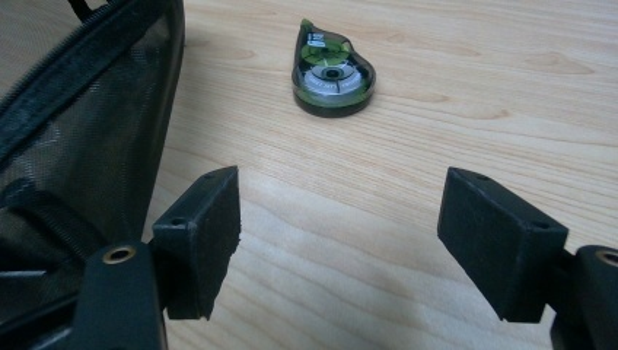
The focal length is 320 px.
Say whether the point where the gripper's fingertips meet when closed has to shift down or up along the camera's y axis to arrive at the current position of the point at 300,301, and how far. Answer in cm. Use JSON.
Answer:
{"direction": "down", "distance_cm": 4.1}

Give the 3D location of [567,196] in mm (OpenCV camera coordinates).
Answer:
(117, 10, 142)

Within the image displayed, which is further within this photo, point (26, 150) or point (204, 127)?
point (204, 127)

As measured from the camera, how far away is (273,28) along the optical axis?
0.821 feet

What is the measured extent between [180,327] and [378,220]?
0.088 meters

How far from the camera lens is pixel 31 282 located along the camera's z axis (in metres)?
0.080

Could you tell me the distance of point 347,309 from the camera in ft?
0.379

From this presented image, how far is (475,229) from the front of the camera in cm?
8.1

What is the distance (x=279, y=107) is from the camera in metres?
0.188

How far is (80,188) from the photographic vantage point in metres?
0.102

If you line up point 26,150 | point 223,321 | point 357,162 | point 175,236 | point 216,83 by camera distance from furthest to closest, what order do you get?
point 216,83 → point 357,162 → point 223,321 → point 26,150 → point 175,236

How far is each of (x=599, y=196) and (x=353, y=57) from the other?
0.141m

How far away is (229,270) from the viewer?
0.127 m

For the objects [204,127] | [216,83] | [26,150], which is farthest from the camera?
[216,83]

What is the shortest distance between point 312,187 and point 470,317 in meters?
0.081

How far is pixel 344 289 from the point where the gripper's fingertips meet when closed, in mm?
38

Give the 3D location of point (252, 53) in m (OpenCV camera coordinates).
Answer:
(-0.040, -0.087, 0.228)

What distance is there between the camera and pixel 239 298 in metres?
0.120

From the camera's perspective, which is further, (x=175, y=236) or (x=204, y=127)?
(x=204, y=127)

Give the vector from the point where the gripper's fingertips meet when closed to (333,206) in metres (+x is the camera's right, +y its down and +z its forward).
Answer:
(0.002, 0.008, 0.031)

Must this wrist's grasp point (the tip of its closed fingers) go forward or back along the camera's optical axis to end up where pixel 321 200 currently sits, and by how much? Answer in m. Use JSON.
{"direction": "forward", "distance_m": 0.034}

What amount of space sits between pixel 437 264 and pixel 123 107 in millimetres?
135

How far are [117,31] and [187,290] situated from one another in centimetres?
9.5

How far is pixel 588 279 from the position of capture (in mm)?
57

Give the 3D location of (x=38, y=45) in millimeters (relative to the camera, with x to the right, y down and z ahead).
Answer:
(-212, -101, 248)

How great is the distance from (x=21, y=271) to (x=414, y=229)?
0.132 m

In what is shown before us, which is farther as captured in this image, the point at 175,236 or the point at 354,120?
the point at 354,120
